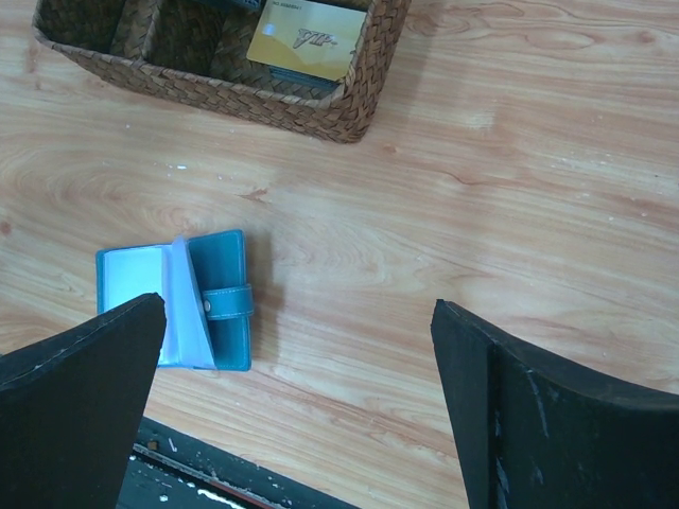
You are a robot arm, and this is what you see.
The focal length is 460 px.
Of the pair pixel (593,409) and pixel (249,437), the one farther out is pixel (249,437).
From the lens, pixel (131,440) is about 12.0 cm away.
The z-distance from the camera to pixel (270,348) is 35.4 cm.
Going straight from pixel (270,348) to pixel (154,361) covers 21.9 cm.
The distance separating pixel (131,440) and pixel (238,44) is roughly 34.6 cm.
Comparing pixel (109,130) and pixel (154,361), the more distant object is pixel (109,130).
